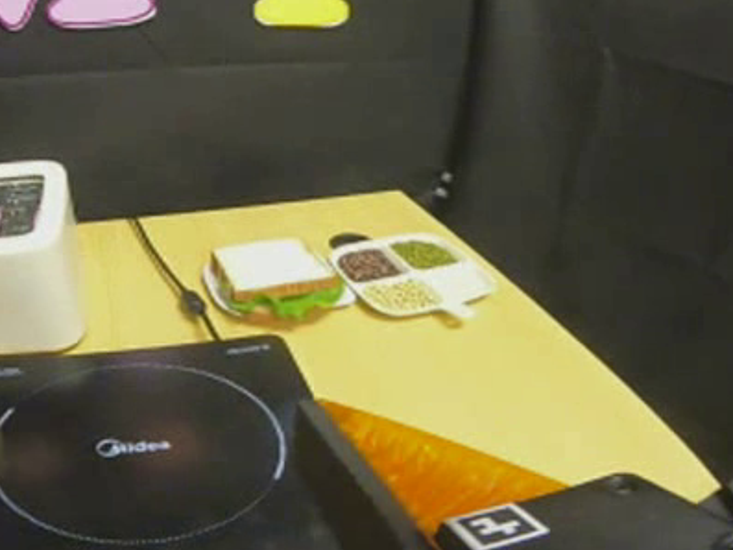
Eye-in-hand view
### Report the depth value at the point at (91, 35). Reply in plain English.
0.66 meters, roughly.

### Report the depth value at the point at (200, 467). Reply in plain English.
0.34 meters, roughly.

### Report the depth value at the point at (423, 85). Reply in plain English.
1.00 meters, roughly.

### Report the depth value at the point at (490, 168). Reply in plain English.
1.10 meters, roughly.

